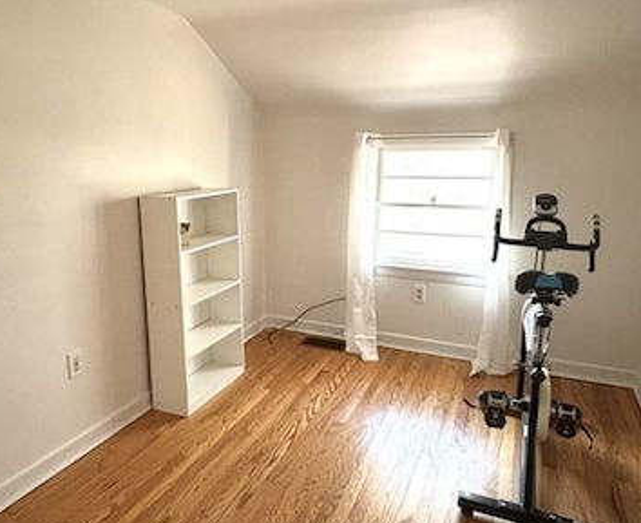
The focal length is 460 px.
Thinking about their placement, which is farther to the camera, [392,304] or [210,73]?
[392,304]

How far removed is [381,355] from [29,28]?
2.75 m

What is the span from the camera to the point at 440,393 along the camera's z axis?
112 inches

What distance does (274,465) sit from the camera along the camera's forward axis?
7.11ft

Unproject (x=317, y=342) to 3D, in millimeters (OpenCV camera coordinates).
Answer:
(-21, 610, 3537)

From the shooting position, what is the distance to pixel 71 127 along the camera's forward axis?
6.50 feet

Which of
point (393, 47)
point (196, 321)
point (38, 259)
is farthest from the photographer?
point (196, 321)

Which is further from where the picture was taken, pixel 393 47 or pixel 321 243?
pixel 321 243

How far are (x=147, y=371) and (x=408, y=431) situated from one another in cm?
145

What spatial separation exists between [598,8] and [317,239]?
222 centimetres

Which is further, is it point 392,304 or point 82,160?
point 392,304

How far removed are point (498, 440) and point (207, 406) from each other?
1.57 meters

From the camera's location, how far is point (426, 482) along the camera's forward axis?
208 centimetres

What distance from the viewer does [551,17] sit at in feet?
6.68

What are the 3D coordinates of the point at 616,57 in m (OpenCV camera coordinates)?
(1.48, -1.03, 2.25)

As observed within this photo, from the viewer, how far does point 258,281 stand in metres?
3.70

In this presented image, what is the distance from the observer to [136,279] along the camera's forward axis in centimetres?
244

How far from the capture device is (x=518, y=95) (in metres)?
2.73

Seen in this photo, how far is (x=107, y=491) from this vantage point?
201cm

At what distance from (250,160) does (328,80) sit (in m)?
0.87

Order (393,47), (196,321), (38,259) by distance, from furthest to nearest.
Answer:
(196,321) > (393,47) > (38,259)

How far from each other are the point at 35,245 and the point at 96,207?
337 millimetres

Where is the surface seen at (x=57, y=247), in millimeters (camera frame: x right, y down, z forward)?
(-1147, -69, 2007)
